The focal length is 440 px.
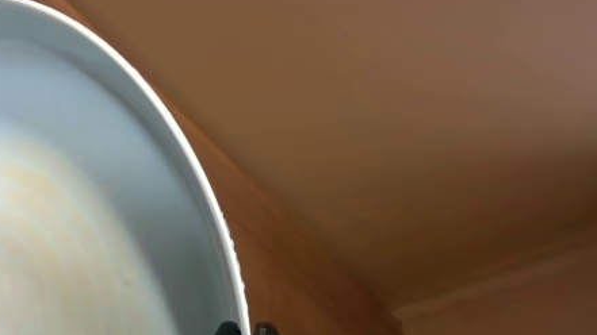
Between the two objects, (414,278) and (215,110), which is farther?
(414,278)

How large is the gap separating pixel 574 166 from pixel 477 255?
0.753 feet

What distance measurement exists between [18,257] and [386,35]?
0.52 m

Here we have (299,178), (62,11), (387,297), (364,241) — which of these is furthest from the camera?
(387,297)

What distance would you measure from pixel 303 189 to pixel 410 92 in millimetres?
228

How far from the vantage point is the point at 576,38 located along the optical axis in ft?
1.88

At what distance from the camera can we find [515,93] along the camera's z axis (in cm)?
62.3

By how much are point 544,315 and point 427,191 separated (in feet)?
0.98

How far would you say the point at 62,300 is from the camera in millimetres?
116

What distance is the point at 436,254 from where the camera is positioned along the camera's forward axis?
33.08 inches

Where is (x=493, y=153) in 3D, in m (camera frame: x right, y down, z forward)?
(0.286, -0.020, 0.689)

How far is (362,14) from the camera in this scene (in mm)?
544

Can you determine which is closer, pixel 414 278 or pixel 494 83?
pixel 494 83

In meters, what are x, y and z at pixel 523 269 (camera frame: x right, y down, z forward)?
(0.402, 0.186, 0.837)

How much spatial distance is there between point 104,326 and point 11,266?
0.106 ft

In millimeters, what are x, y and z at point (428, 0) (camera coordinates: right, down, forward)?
(149, -194, 537)

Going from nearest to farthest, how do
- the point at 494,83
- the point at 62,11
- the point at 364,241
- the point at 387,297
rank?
the point at 62,11 → the point at 494,83 → the point at 364,241 → the point at 387,297

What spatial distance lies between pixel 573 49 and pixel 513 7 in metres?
0.10

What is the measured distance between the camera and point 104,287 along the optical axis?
0.373ft

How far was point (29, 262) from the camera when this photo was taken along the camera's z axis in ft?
0.38

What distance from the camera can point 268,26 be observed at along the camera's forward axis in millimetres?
548

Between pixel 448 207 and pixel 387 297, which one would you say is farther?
pixel 387 297

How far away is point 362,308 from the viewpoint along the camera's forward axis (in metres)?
0.82
